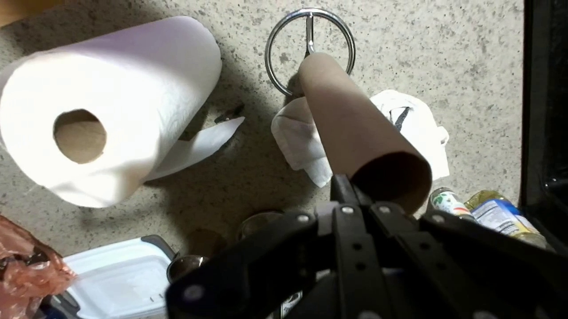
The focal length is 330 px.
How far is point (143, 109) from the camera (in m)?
0.240
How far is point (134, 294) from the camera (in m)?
0.726
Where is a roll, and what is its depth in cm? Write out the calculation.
Pixel: (103, 98)
Edge pixels: (91, 39), (139, 185)
Size in pixels = √((139 − 91)² + (185 − 39)²) = 154 px
Real size ≈ 11.9 cm
Depth = focal length × real size ÷ size in pixels = 330 × 11.9 ÷ 154 = 25.5 cm
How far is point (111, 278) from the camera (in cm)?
69.9
